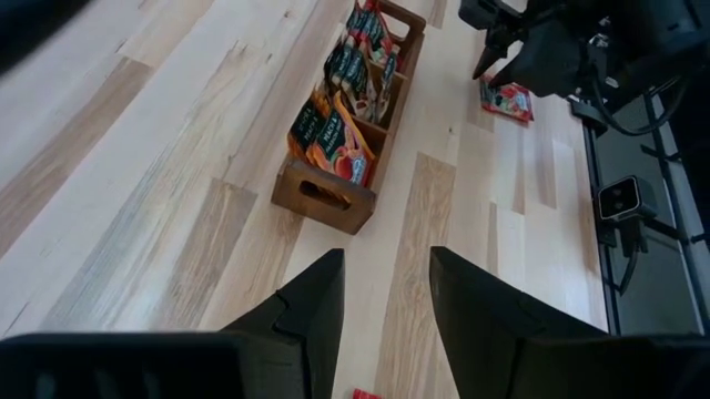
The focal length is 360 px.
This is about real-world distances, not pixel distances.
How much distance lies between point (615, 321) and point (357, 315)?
10.85 inches

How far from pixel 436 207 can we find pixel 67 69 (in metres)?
0.35

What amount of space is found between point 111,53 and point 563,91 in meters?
0.42

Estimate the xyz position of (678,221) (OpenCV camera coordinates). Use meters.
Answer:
(1.758, 0.100, 1.947)

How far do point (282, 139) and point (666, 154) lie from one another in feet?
9.07

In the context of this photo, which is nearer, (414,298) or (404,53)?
(414,298)

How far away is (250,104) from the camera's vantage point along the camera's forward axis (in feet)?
1.13

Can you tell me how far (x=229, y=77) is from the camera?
13.82 inches

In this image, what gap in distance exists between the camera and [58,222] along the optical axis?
24.9 cm

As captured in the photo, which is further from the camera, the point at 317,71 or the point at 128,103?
the point at 317,71

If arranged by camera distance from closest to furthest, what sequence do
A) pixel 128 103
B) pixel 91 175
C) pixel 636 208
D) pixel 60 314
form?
pixel 60 314, pixel 91 175, pixel 128 103, pixel 636 208

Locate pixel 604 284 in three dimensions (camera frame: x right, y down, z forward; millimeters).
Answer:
(264, 87, 382)

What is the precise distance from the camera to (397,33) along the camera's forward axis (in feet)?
1.52

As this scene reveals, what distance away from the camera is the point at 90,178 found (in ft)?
0.88

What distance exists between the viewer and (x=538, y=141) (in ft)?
1.49

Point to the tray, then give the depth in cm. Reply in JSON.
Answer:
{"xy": [378, 140], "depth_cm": 31.7}

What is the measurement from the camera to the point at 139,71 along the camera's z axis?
32.2 cm

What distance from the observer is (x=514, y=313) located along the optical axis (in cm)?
6.6
